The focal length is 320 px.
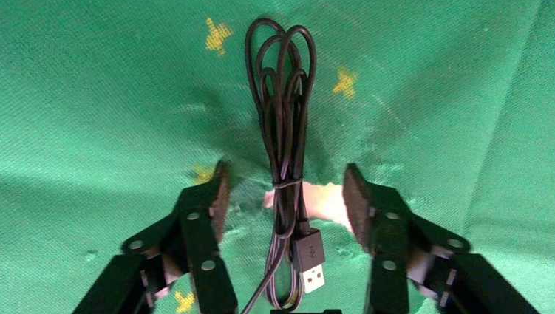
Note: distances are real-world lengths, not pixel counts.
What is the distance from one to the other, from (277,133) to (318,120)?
2.7cm

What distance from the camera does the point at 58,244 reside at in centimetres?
16.1

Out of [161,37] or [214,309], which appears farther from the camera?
[161,37]

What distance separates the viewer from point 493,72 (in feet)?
0.591

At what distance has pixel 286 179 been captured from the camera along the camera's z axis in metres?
0.156

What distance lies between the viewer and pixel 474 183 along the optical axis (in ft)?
0.634

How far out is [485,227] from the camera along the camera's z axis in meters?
0.202

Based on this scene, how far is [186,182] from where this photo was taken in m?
0.165

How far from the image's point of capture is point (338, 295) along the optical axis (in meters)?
0.194

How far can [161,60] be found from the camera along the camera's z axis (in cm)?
15.1

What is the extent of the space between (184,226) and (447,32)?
162mm

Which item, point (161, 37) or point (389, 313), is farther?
point (161, 37)

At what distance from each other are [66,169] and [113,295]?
99 mm

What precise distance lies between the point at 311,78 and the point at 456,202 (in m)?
0.117

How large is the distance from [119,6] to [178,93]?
0.149ft

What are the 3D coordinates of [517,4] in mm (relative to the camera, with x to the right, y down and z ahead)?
(126, -80, 174)

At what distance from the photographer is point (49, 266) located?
162 millimetres

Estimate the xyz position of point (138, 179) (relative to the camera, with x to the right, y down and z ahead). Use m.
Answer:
(-0.071, 0.012, 0.161)

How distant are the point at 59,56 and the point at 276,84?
10.0 cm

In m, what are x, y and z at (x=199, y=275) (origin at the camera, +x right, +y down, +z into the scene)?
(-0.022, 0.033, 0.089)

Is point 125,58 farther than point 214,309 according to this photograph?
Yes
